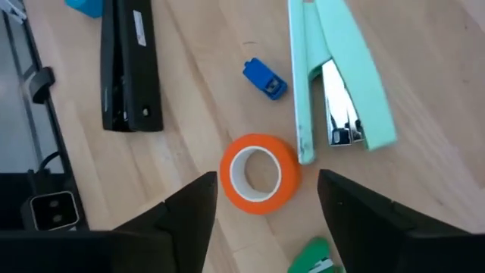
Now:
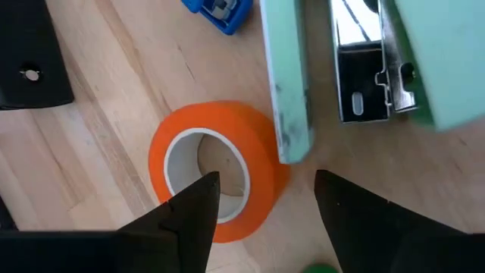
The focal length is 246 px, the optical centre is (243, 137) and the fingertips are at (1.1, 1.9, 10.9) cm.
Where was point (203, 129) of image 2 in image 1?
[258, 146]
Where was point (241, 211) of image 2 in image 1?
[273, 195]
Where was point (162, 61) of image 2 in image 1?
[230, 111]
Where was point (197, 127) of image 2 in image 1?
[254, 145]
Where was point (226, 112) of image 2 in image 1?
[271, 138]
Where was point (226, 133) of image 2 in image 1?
[271, 149]
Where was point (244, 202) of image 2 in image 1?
[275, 189]
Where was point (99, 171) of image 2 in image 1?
[171, 177]
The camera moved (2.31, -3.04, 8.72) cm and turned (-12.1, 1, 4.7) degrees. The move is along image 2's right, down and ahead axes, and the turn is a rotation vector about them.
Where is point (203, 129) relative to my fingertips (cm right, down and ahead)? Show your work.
Match in image 1: (258, 146)
Lens distortion: small
Without the rotation = (258, 146) rotated by (12.1, -1, -4.7) degrees = (252, 93)
Parallax in x = 252 - 203 = 49 px
Pixels from centre = 252 - 243 = 9 px
Depth = (focal length * move right - pixels from centre * move ahead) / parallax = (246 * 2.31 - 9 * 8.72) / 49 = (568.26 - 78.48) / 49 = 489.78 / 49 = 10.0 cm
Right of the camera = (x - centre x) * depth / focal length = (203 - 243) * 10.0 / 246 = -1.6 cm
Down from the camera = (y - centre y) * depth / focal length = (129 - 137) * 10.0 / 246 = -0.3 cm
Offset = (right, down, depth) - fingertips = (-1.6, -0.3, 10.0) - (1.1, 1.9, 10.9) = (-2.7, -2.2, -0.9) cm
Is that point where the fingertips would close? no
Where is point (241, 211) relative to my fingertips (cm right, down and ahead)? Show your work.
Match in image 1: (273, 195)
Lens distortion: small
Without the rotation = (273, 195) rotated by (12.1, -1, -4.7) degrees = (270, 140)
Parallax in y = 140 - 211 = -71 px
Pixels from centre = 140 - 137 = 3 px
Depth = (focal length * move down - pixels from centre * move ahead) / parallax = (246 * (-3.04) - 3 * 8.72) / (-71) = (-747.84 - 26.16) / (-71) = -774 / (-71) = 10.9 cm
Right of the camera = (x - centre x) * depth / focal length = (241 - 243) * 10.9 / 246 = -0.1 cm
Down from the camera = (y - centre y) * depth / focal length = (211 - 137) * 10.9 / 246 = 3.3 cm
Offset = (right, down, depth) - fingertips = (-0.1, 3.3, 10.9) - (1.1, 1.9, 10.9) = (-1.2, 1.4, 0.0) cm
Is that point where the fingertips would close? maybe
